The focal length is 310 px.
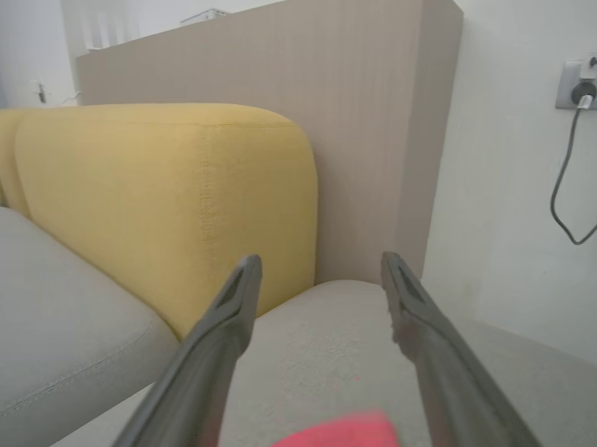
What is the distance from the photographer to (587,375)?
360 millimetres

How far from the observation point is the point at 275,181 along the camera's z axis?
55.2 centimetres

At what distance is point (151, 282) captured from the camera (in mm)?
597

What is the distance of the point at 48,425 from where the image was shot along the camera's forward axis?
37.8cm

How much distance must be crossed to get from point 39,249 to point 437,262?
3.299ft

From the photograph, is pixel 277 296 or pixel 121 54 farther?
pixel 121 54

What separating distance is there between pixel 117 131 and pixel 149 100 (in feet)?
1.771

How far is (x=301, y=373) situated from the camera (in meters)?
0.355

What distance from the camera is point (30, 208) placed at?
113.6 centimetres

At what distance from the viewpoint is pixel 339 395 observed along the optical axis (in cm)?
32.3

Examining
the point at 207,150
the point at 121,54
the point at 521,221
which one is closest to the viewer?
the point at 207,150

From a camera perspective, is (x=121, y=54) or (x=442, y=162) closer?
(x=442, y=162)

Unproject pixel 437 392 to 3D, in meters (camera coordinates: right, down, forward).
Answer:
(0.029, 0.036, 0.062)

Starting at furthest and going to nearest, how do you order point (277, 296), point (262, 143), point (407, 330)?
1. point (277, 296)
2. point (262, 143)
3. point (407, 330)

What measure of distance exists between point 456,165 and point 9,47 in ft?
8.597

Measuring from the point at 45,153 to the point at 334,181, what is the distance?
0.801 meters

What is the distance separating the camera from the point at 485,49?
658 mm

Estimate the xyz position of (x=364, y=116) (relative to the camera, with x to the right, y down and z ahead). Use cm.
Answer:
(12.8, -20.7, 60.0)

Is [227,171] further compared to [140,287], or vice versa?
[140,287]

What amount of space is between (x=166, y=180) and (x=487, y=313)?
82.4 centimetres

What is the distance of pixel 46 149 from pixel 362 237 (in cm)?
87.3

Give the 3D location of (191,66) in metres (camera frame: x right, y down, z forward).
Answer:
(-0.295, -0.435, 0.892)

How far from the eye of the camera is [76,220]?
809 millimetres
